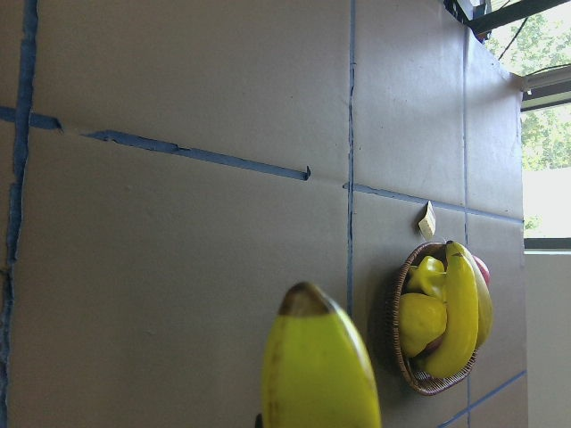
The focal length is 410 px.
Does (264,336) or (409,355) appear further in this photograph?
(409,355)

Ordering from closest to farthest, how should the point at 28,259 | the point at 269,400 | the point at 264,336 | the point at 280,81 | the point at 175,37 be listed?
1. the point at 269,400
2. the point at 28,259
3. the point at 175,37
4. the point at 264,336
5. the point at 280,81

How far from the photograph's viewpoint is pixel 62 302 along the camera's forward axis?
0.31 meters

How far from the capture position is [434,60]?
30.63 inches

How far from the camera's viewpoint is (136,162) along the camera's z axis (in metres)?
0.35

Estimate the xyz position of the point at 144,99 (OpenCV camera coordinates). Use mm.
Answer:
(-124, -102, 362)

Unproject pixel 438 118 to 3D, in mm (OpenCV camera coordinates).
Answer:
(287, -185, 780)

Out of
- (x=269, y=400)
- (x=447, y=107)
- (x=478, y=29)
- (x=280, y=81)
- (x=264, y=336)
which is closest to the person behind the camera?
(x=269, y=400)

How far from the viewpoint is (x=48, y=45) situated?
0.31m

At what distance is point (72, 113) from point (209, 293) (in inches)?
7.72

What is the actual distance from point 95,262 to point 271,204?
0.20 meters

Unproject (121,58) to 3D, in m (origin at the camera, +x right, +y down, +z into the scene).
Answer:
(-0.138, -0.133, 0.349)

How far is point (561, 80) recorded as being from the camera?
109.4 centimetres

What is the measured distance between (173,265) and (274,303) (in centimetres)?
13.4

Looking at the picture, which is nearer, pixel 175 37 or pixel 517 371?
pixel 175 37

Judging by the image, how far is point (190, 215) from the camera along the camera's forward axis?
38.9 centimetres

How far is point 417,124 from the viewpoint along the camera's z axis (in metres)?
0.72

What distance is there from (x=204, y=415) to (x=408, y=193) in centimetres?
46.5

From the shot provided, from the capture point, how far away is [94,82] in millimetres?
332

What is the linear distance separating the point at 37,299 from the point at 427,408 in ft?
2.08

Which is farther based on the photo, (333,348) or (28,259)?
(28,259)

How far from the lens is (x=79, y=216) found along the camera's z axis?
32.0 centimetres

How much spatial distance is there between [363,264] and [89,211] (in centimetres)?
37.6
